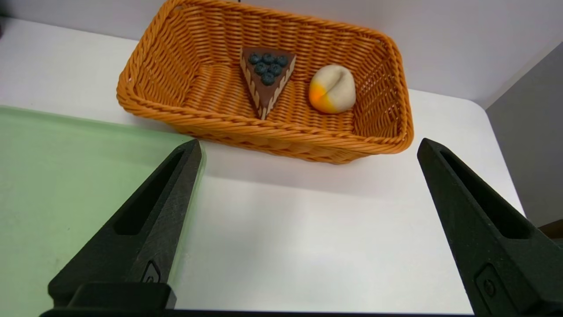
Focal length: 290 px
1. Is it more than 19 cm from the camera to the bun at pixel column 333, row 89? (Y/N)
Y.
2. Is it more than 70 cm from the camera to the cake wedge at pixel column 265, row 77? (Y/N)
N.
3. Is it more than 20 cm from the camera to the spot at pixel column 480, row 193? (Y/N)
N.
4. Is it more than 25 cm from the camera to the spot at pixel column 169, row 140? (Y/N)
Y.
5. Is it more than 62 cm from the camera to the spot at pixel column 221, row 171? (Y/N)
N.
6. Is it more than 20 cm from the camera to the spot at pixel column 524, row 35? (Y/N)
Y.
